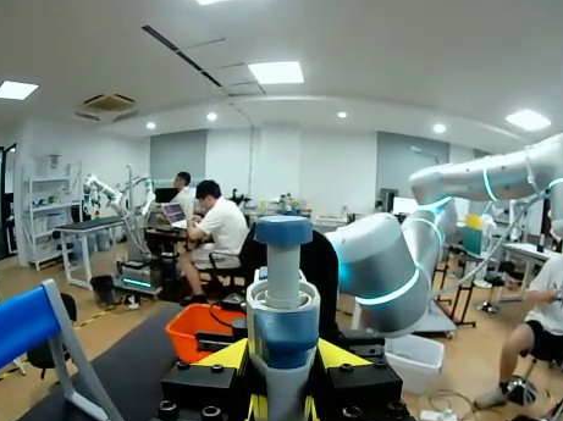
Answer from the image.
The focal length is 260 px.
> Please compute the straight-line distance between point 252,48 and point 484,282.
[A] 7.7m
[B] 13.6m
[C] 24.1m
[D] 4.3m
D
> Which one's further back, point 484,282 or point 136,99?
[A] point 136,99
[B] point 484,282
A
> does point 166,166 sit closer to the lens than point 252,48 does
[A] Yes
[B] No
B
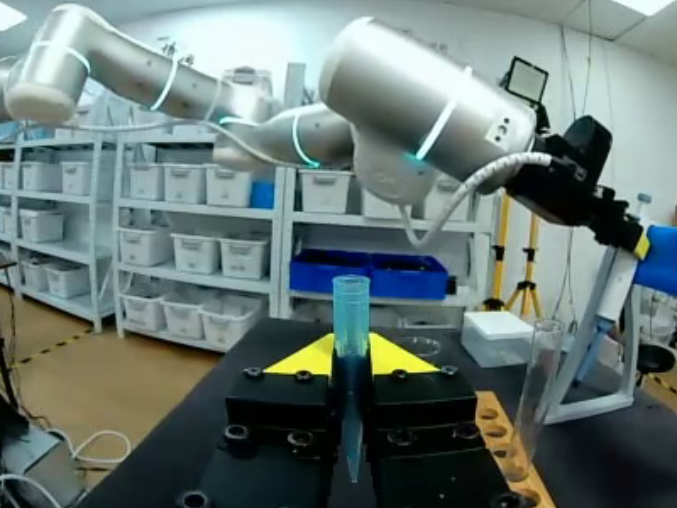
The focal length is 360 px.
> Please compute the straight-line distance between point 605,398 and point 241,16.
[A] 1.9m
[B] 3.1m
B
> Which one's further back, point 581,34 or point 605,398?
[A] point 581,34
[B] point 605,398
A
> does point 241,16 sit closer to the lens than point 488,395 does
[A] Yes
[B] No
B
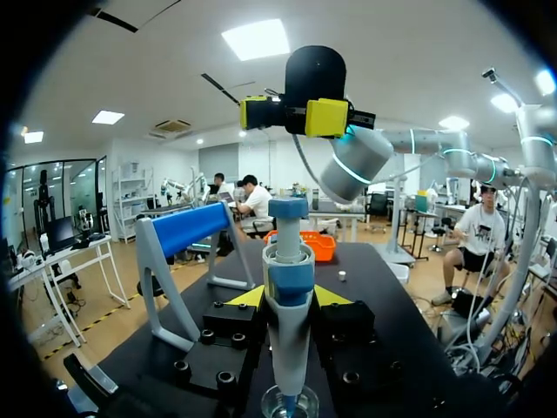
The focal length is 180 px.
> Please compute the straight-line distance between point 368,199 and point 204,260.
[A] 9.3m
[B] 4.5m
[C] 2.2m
B
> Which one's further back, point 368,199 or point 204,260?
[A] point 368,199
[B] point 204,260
A
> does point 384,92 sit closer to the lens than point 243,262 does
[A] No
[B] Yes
A
